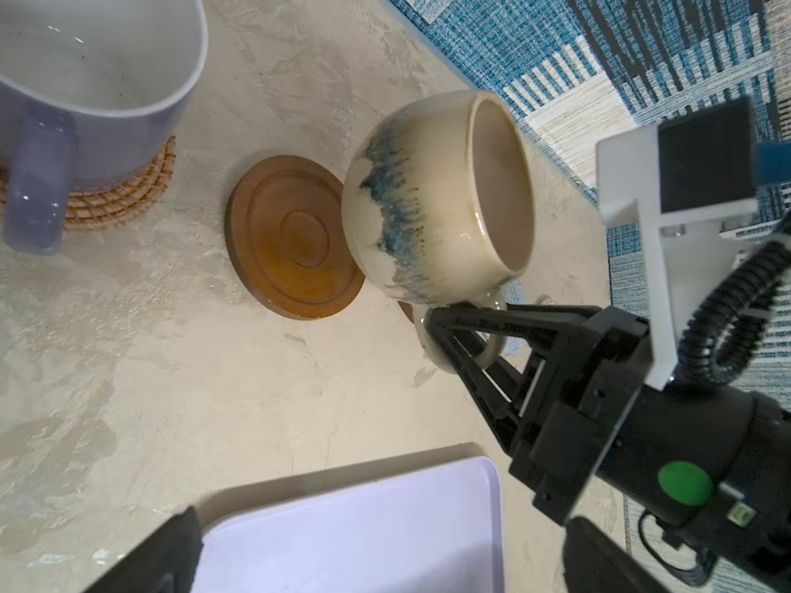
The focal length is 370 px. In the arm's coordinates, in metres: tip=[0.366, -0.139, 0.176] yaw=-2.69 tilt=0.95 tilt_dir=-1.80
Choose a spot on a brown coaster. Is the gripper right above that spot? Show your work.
Brown coaster: at (294, 238)
Going straight down, the gripper lands at: (188, 470)
Error right in the image ≈ 0.051 m
Error up in the image ≈ 0.141 m
Image right, in the arm's axes = (cos(yaw), sin(yaw)) = (cos(-2.69), sin(-2.69)) = (-0.900, -0.436)
Image up, in the arm's axes = (-sin(yaw), cos(yaw)) = (0.436, -0.900)
Move = error right · image right + error up · image up = 0.051 · (-0.900, -0.436) + 0.141 · (0.436, -0.900) = (0.016, -0.149) m
Goal = tip + move = (0.366, -0.139) + (0.016, -0.149) = (0.382, -0.288) m
Length of the move = √(0.016² + (-0.149)²) = 0.150 m
Lined up (within 0.02 m)? 0.150 ≥ 0.02, so no
